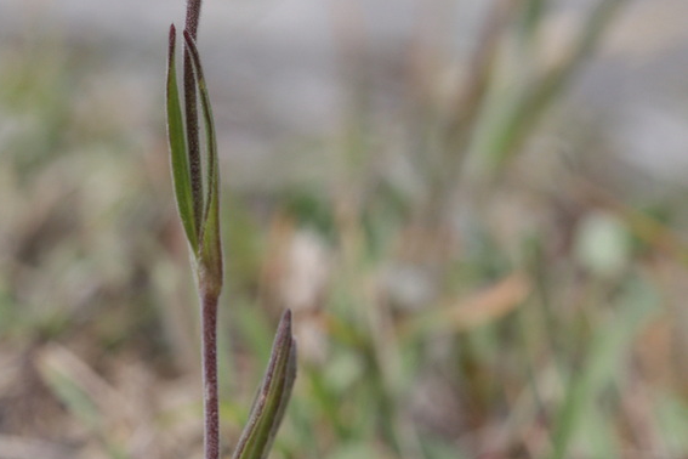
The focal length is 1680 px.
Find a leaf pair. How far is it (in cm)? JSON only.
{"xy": [195, 162], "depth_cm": 13.4}
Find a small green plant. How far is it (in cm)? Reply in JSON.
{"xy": [186, 108], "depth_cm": 13.4}
